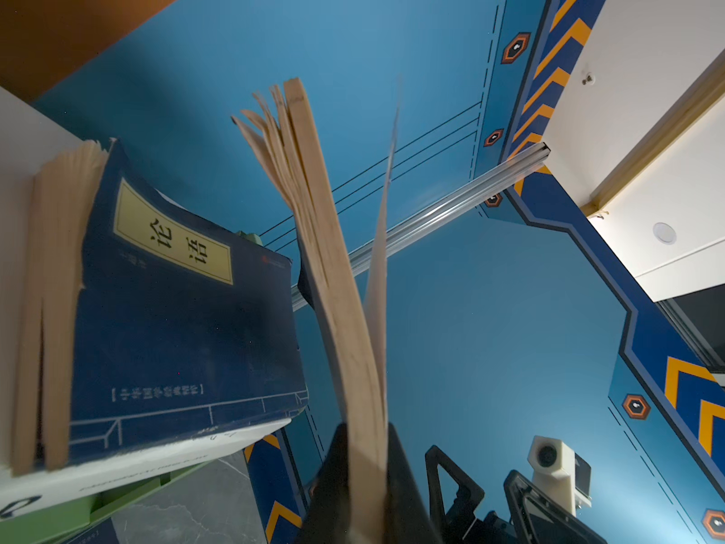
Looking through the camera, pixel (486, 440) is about 25 inches away.
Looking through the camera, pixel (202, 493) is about 22 inches away.
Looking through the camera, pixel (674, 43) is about 50 inches away.
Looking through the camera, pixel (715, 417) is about 22 inches away.
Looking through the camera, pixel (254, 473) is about 29 inches away.
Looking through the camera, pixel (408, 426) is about 27 inches away.
